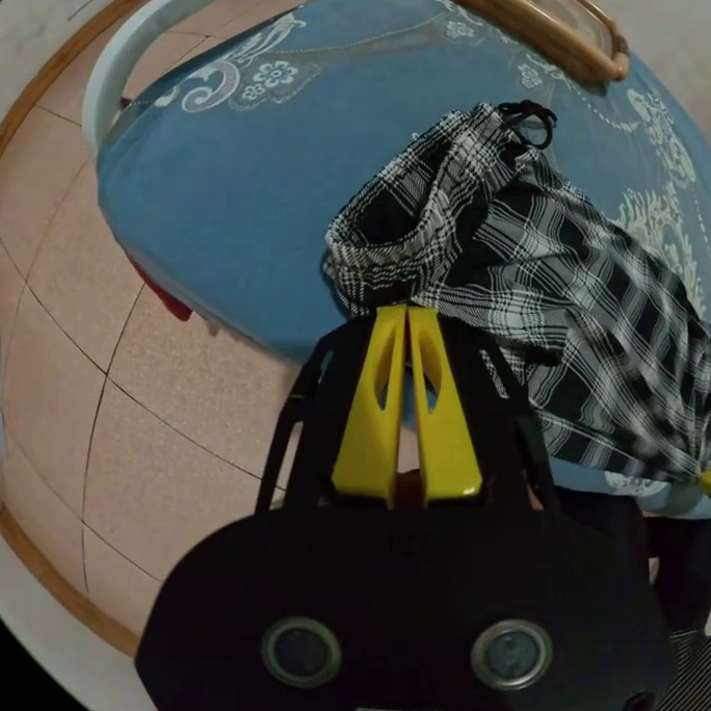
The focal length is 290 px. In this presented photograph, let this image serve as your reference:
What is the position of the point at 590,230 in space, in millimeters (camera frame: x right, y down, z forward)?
(256, -134, 232)

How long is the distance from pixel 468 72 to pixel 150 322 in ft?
3.176

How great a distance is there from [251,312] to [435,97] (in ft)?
0.979

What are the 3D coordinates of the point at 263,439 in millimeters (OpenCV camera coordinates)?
(-270, 243, 827)

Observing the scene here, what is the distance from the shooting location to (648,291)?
24.6 centimetres

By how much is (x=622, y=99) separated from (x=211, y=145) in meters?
0.735

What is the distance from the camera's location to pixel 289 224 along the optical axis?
0.741ft

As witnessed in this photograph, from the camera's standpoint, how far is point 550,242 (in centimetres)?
22.0

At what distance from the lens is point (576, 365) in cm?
22.3

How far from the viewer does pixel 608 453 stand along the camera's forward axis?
242mm

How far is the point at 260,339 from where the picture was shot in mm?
251

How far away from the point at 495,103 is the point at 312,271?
31.0 cm

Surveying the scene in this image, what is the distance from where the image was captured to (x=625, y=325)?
0.240 meters

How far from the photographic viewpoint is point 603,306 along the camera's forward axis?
233 millimetres

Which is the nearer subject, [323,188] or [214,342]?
[323,188]

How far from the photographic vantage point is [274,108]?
0.217 m

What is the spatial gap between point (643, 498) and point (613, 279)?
35.0cm

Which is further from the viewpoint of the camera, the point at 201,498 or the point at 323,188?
the point at 201,498

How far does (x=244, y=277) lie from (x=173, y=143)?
0.522ft

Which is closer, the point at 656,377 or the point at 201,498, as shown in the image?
the point at 656,377

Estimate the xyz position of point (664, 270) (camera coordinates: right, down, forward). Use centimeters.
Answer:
(44.7, -11.1, 25.6)
